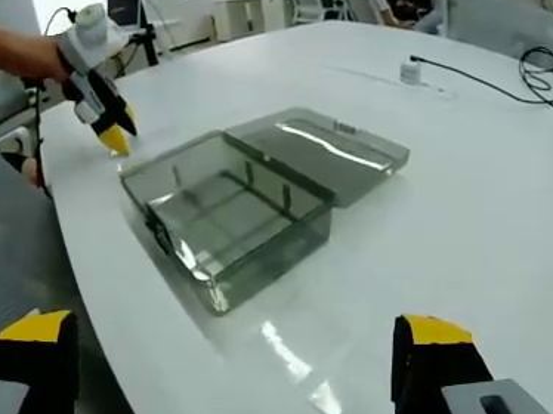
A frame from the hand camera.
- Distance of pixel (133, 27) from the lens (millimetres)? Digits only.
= 776
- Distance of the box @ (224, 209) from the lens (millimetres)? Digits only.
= 293
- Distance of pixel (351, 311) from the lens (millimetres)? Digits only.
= 204
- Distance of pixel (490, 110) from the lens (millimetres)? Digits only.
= 427
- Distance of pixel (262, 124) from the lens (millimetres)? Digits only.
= 356
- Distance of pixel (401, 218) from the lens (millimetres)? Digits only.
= 267
